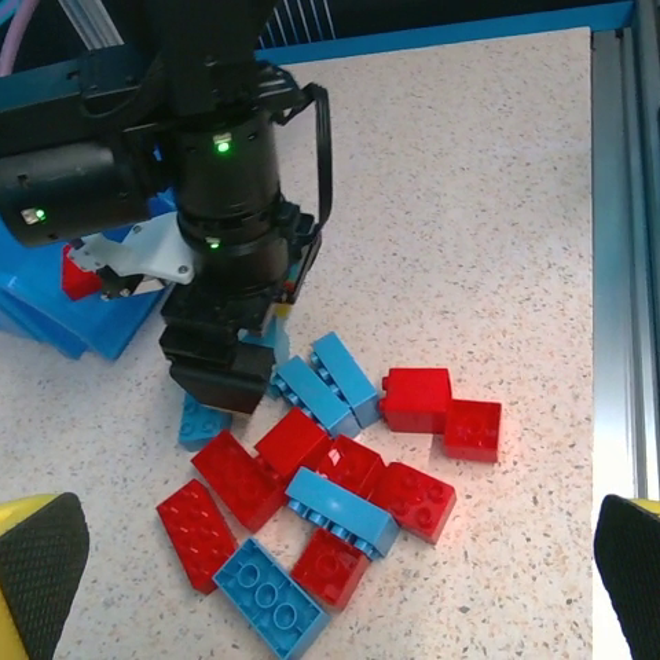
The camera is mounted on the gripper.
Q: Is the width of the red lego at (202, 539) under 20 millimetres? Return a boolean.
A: False
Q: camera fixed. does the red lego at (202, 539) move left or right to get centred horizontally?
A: Right
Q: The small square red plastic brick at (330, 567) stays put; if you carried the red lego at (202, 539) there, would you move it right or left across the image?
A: Right
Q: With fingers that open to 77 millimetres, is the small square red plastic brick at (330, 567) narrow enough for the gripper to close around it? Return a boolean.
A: True
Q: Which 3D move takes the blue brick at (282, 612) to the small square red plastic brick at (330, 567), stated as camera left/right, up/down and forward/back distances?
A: 26 millimetres to the right, then 23 millimetres up, then 5 millimetres forward
